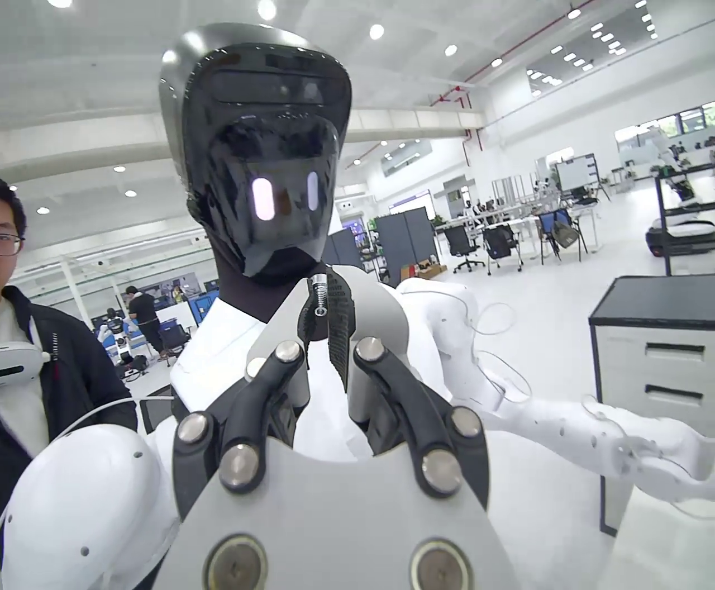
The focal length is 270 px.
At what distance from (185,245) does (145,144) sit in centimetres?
237.2

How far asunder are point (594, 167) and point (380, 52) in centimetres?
377.2

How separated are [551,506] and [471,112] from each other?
7151 millimetres

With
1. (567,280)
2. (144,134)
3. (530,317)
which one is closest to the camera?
(530,317)

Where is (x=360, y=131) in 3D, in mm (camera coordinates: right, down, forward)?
(281, -3015, 5158)

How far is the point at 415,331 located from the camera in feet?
1.016

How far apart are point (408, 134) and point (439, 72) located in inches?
47.57

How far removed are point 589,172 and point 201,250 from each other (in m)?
7.016

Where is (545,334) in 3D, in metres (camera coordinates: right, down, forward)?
(1.744, 0.421, 2.256)

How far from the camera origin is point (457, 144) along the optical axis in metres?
5.985

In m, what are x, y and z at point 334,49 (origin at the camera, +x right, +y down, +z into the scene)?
(-0.146, -3.492, 3.799)

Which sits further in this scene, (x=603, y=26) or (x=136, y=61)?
(x=603, y=26)

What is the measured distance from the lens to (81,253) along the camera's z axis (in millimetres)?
4726

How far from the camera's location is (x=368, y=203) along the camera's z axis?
240.13 inches

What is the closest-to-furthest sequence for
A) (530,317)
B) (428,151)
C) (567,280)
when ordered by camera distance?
(530,317)
(567,280)
(428,151)

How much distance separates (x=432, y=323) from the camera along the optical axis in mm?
395

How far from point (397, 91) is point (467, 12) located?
1757mm

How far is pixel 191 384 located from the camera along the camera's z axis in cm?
24.6

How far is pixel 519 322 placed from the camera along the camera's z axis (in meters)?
2.584

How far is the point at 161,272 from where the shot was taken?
210.46 inches

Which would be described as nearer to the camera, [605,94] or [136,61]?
[136,61]

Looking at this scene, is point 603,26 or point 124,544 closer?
point 124,544

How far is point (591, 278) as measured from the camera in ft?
8.639
